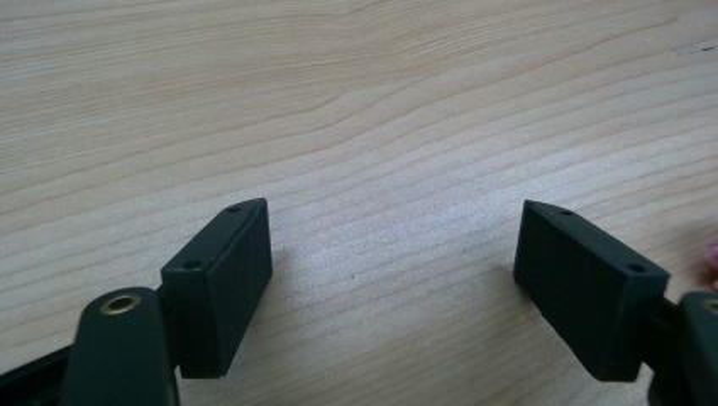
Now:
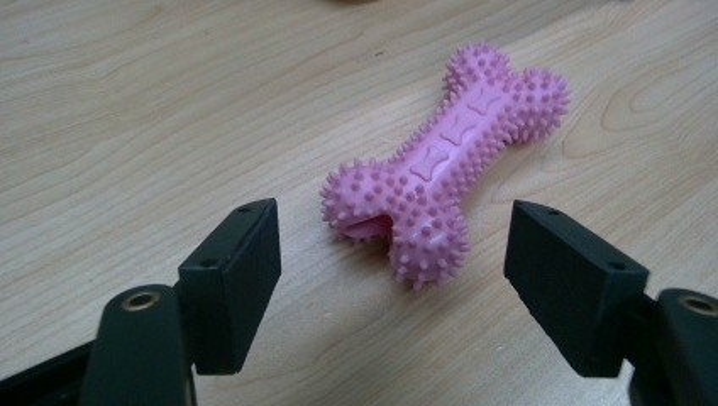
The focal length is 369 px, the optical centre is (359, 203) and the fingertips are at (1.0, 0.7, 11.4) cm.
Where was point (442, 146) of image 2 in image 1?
out of view
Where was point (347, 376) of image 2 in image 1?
out of view
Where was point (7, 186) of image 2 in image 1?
[240, 124]
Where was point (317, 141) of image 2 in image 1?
[642, 150]
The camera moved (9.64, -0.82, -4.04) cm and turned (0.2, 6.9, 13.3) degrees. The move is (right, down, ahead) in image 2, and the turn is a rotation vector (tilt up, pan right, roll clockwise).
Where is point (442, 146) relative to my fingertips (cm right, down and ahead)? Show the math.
In image 1: out of view, so can't triangulate
Estimated depth ≈ 14.0 cm
Right of the camera = (x - centre x) · depth / focal length = (442 - 359) · 14.0 / 369 = 3.1 cm
Down from the camera = (y - centre y) · depth / focal length = (146 - 203) · 14.0 / 369 = -2.2 cm
Offset = (right, down, depth) - fingertips = (3.1, -2.2, 14.0) - (1.0, 0.7, 11.4) = (2.1, -2.9, 2.6) cm
Would the fingertips close on that exact spot? no
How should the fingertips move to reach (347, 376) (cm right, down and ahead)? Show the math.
In image 1: out of view, so can't triangulate
Estimated depth ≈ 12.7 cm
Right of the camera = (x - centre x) · depth / focal length = (347 - 359) · 12.7 / 369 = -0.4 cm
Down from the camera = (y - centre y) · depth / focal length = (376 - 203) · 12.7 / 369 = 6.0 cm
Offset = (right, down, depth) - fingertips = (-0.4, 6.0, 12.7) - (1.0, 0.7, 11.4) = (-1.4, 5.3, 1.3) cm
Would the fingertips close on that exact spot? no
